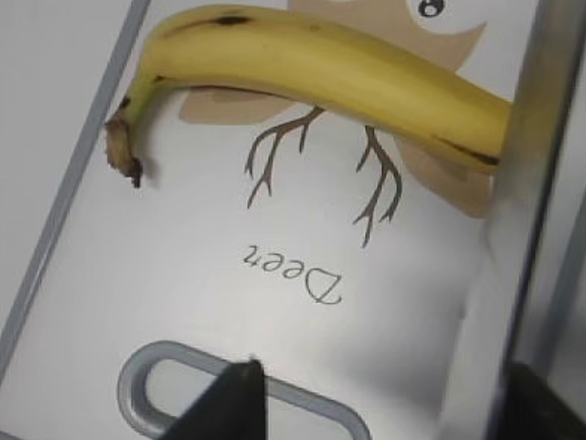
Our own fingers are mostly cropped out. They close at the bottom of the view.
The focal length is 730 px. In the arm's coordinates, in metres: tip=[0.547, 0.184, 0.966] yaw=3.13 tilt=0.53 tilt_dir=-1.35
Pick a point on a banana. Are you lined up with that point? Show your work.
Banana: pixel (295, 57)
Where the gripper would land: (428, 368)
Offset right in the image ≈ -0.049 m
Offset up in the image ≈ 0.122 m
Image right, in the arm's axes = (cos(yaw), sin(yaw)) = (cos(3.13), sin(3.13)) = (-1.000, 0.012)
Image up, in the arm's axes = (-sin(yaw), cos(yaw)) = (-0.012, -1.000)
Move = offset right × image right + offset up × image up = -0.049 × (-1.000, 0.012) + 0.122 × (-0.012, -1.000) = (0.048, -0.123) m
Goal = tip + move = (0.547, 0.184) + (0.048, -0.123) = (0.595, 0.061) m
Distance to move = √(0.048² + (-0.123)²) = 0.132 m
Lined up (within 0.02 m)? 0.132 ≥ 0.02, so no
